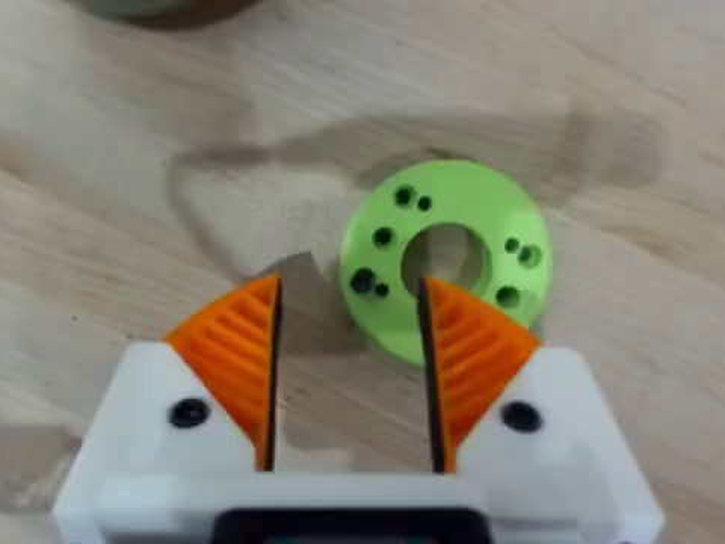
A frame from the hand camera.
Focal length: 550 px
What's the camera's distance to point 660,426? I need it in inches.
10 inches

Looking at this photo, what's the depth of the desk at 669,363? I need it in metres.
0.26 metres

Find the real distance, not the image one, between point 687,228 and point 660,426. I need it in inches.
4 inches

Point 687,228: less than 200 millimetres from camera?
No

